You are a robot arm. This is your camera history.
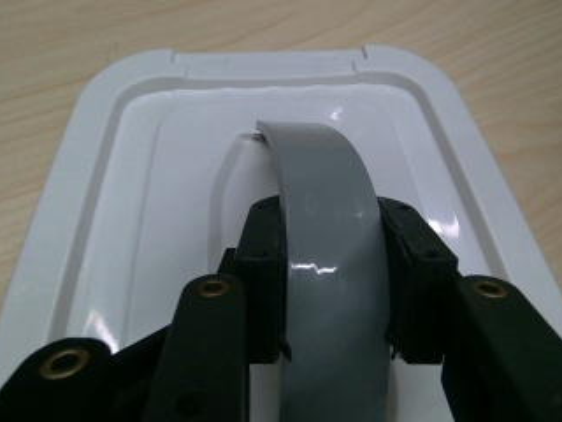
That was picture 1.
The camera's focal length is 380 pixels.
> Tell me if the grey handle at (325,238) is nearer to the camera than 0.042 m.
no
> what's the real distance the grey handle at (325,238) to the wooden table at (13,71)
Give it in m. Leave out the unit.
0.189
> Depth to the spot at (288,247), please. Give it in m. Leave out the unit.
0.086
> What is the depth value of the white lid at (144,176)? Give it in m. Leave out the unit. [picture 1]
0.160
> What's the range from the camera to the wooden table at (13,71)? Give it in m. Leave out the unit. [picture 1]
0.190
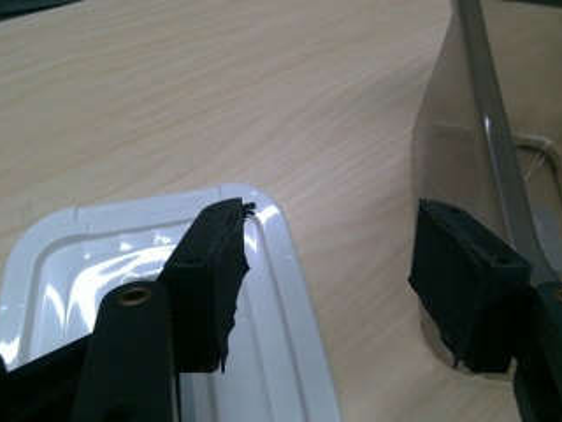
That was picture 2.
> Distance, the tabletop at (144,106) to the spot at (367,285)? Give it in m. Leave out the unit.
0.221
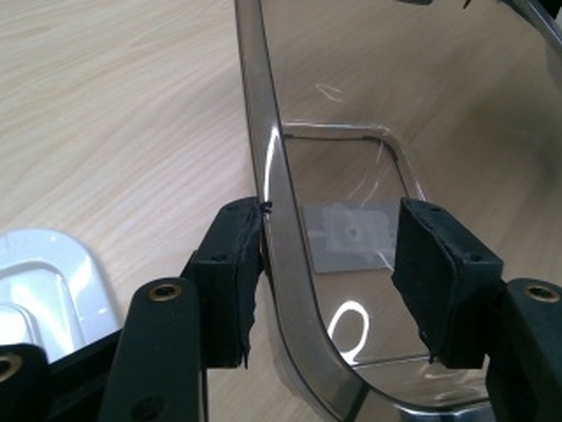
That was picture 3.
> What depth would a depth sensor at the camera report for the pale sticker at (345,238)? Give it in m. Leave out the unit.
0.251
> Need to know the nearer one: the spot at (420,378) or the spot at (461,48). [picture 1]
spot at (420,378)
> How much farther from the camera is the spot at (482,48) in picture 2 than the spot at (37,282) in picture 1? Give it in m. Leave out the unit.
0.027
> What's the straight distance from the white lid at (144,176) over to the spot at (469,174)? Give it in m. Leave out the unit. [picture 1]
0.136
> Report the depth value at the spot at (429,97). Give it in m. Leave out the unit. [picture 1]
0.171
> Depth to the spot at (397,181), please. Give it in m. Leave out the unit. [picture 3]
0.281
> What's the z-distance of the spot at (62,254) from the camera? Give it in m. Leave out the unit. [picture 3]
0.206
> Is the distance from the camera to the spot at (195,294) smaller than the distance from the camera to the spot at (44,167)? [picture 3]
yes
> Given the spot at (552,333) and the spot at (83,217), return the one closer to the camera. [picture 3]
spot at (552,333)
